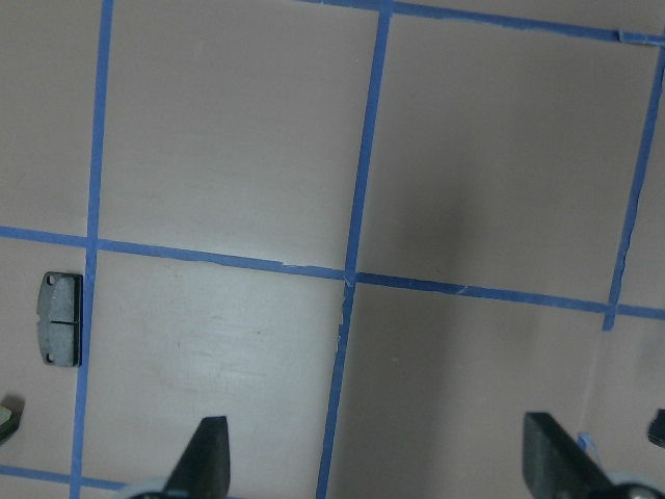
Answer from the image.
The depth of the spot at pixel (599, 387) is 18 inches.
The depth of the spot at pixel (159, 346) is 18 inches.
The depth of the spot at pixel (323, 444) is 19 inches.
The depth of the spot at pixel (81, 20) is 16 inches.
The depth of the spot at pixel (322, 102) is 17 inches.
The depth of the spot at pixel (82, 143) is 17 inches.
